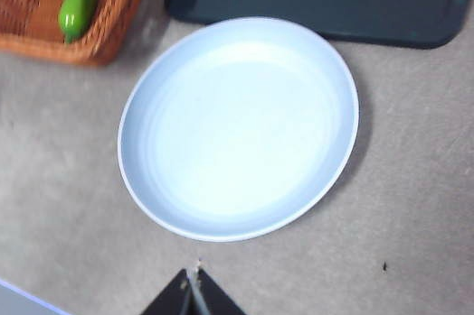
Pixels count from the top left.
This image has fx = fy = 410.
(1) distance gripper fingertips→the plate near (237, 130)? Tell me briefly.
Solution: Something like 25.1 cm.
